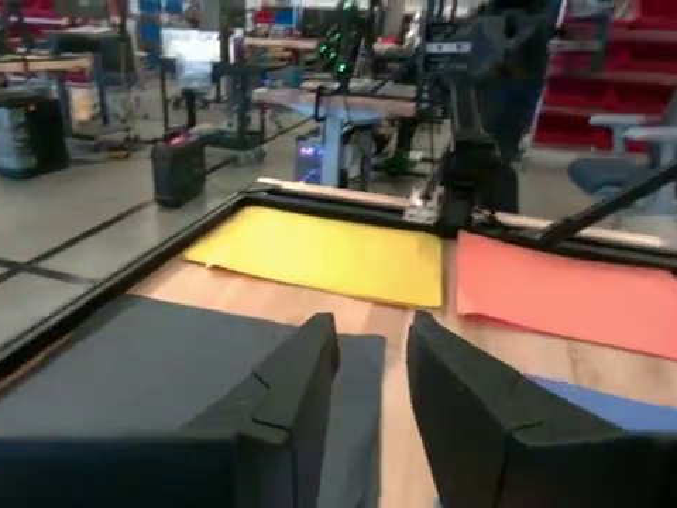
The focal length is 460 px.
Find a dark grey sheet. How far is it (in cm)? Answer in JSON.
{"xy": [161, 354], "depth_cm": 43.4}
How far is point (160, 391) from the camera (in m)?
0.392
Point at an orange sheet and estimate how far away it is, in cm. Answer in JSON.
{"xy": [625, 308], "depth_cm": 56.7}
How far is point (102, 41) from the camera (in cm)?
397.5
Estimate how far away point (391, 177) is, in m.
3.353
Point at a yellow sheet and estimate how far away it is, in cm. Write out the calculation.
Pixel: (340, 256)
Opposite edges: (206, 236), (442, 273)
Span in the image = sqrt((442 - 206)**2 + (273 - 236)**2) = 239 px
Actual span ~ 34.5 cm
Depth = focal length * actual span / span in the image = 460 * 34.5 / 239 = 66.4 cm
